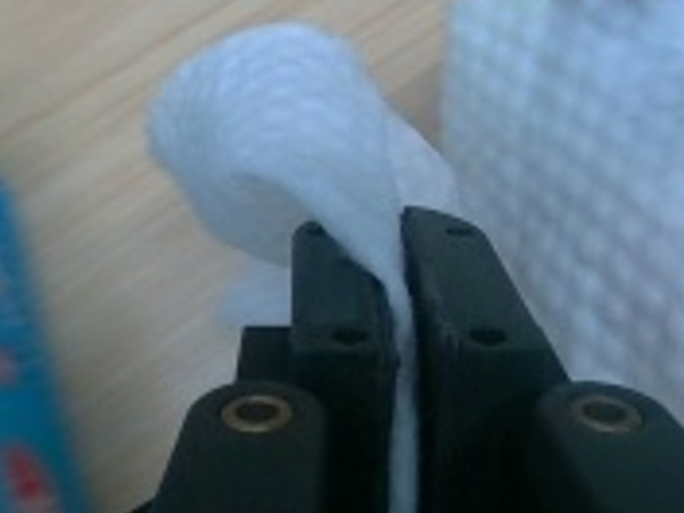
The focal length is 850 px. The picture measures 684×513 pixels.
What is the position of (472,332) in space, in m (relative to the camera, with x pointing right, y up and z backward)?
(0.011, -0.006, -0.072)

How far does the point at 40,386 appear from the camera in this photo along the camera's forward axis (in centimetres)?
14.4

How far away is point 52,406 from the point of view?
0.481 feet

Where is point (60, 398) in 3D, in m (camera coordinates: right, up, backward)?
(-0.053, -0.027, -0.157)

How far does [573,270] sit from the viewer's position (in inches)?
3.84

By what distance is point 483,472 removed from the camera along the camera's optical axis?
0.240ft

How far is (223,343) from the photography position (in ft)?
0.504

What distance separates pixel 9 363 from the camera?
0.442 ft

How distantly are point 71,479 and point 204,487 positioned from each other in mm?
92

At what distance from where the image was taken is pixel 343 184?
0.085 metres

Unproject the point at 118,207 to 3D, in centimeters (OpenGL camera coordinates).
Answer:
(-4.5, 1.0, -16.9)

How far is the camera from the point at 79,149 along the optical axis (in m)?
0.175

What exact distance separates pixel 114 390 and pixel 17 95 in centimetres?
7.3

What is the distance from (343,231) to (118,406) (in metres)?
0.087

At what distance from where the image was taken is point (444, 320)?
7.3 centimetres

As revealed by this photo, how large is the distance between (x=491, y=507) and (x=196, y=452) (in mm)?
27
